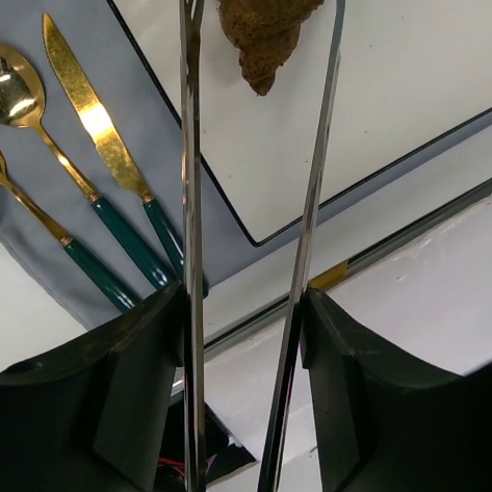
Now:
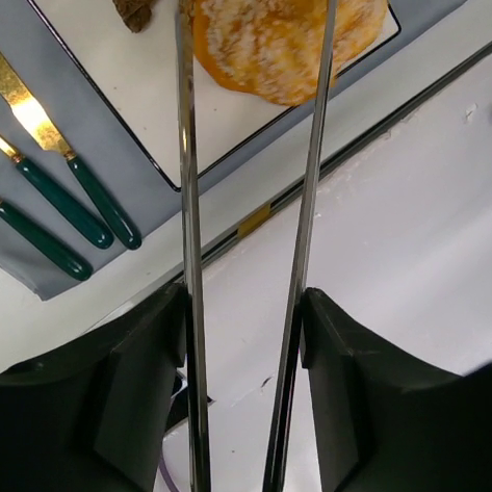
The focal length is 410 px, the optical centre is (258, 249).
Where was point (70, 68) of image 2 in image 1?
[160, 107]
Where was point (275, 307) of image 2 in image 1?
hidden
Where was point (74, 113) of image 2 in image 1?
[157, 154]
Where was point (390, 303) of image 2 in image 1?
hidden
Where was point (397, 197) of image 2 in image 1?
[490, 267]
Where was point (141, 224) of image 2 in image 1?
[211, 272]
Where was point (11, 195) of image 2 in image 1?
[83, 233]
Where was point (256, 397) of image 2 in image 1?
[303, 462]
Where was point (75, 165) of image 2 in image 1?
[150, 208]
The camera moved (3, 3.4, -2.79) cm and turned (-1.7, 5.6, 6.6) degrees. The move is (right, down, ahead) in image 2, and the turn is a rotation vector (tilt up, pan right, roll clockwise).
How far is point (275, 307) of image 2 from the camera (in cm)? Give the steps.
Match in image 1: hidden, so can't triangulate
Estimated depth ≈ 39.5 cm
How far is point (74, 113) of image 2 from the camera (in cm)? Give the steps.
Match in image 1: (157, 154)
Lens distortion: small
With the camera's turn undone = (157, 154) rotated by (1.7, -5.6, -6.6) degrees = (101, 153)
Disparity in y = 153 − 113 = 40 px
Pixels from centre = 153 − 249 = -96 px
Depth = (focal length × move down − pixels from centre × move ahead) ÷ disparity = (410 × 3.4 − (-96) × (-2.79)) ÷ 40 = (1394 − 267.84) ÷ 40 = 1126.16 ÷ 40 = 28.2 cm
